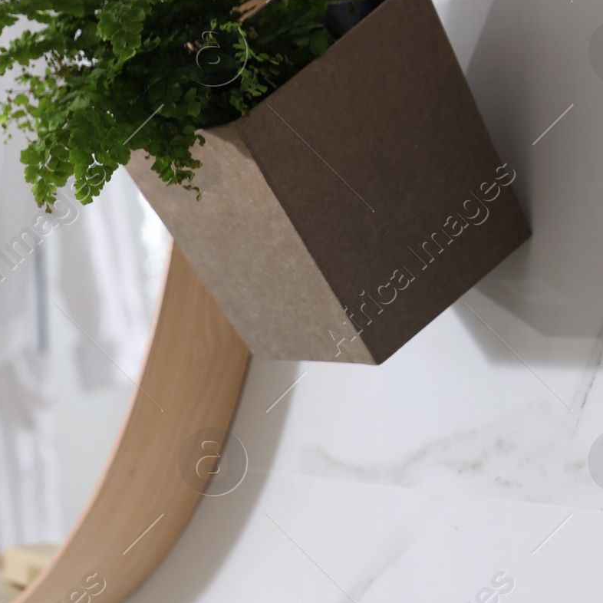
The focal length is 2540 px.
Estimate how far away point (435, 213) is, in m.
1.230
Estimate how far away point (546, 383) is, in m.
1.264
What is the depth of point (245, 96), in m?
1.190
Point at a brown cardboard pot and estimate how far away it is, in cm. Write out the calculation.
Pixel: (350, 194)
Edges: (236, 327), (457, 61)
Size in the image = √((457 - 236)² + (327 - 61)²) = 346 px
Physical size ≈ 16.6 cm
Depth = focal length · physical size / size in the image = 2540 · 16.6 / 346 = 121.9 cm
